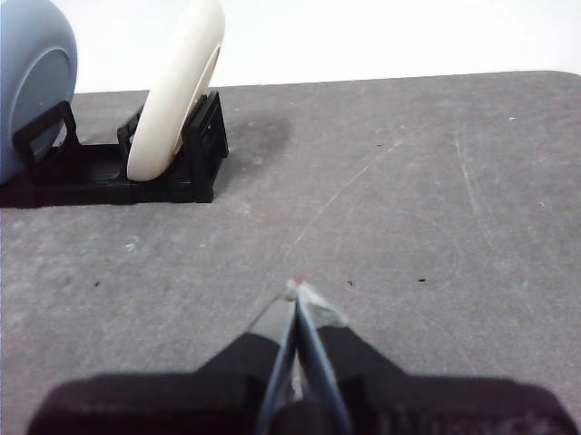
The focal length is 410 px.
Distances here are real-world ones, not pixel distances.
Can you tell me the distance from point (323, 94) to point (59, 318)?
0.519m

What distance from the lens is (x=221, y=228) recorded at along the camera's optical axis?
372 millimetres

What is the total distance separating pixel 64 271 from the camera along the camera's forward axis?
0.334 meters

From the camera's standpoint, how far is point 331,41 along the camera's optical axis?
27.65 inches

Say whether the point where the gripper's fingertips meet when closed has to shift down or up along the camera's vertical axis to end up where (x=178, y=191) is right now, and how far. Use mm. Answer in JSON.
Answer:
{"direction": "up", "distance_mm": 51}

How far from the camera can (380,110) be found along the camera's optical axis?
60.0cm

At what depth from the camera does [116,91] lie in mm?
759

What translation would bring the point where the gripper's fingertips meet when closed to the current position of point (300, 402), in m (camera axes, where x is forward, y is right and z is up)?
(0.048, 0.001, -0.057)

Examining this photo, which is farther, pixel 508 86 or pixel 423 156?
pixel 508 86

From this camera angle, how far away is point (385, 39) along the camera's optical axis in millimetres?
698

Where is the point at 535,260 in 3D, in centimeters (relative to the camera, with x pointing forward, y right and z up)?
(31.3, 18.0, -3.4)

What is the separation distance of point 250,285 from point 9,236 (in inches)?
9.62

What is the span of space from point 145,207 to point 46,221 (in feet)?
0.302

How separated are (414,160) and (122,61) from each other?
1.850 ft

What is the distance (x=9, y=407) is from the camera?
23.4 centimetres

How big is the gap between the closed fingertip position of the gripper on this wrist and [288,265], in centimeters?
19.2

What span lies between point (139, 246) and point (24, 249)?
103 millimetres

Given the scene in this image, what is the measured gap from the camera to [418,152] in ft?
1.567

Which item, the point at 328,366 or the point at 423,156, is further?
the point at 423,156

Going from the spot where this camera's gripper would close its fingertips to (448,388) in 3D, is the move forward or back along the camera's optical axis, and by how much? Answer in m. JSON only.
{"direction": "back", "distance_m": 0.078}

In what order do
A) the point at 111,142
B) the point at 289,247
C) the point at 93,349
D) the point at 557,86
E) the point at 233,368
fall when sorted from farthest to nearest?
1. the point at 557,86
2. the point at 111,142
3. the point at 289,247
4. the point at 93,349
5. the point at 233,368

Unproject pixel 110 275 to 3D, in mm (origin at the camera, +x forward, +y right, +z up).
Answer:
(327, -149, -47)

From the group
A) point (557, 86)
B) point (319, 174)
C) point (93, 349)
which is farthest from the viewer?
point (557, 86)

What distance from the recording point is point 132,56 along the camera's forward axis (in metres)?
0.729

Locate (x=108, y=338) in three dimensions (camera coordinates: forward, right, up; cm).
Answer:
(27.3, -12.6, -8.1)

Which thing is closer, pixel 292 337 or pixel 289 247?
pixel 292 337

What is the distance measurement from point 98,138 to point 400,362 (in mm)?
512
